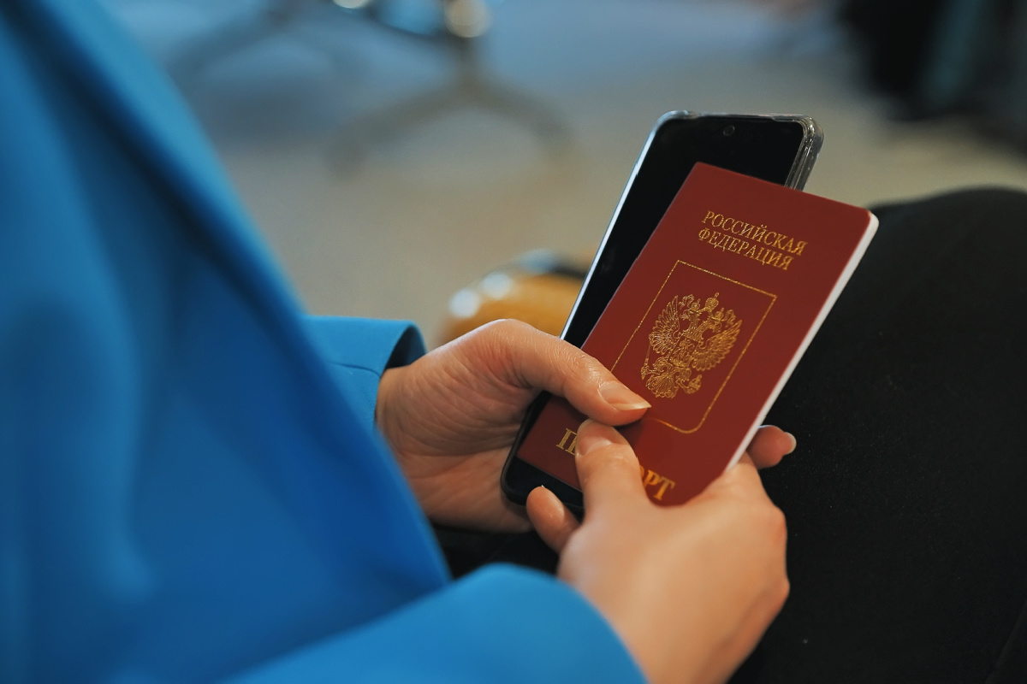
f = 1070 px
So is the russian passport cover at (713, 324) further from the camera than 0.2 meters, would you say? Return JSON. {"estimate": true}
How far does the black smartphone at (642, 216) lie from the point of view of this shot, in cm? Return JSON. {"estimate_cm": 40.8}
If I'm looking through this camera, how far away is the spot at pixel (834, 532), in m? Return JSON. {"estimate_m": 0.361}
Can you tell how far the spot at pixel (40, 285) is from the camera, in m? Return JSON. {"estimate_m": 0.238}
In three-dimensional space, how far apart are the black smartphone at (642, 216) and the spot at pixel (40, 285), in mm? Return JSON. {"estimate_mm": 233}
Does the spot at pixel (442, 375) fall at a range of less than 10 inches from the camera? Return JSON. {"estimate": false}
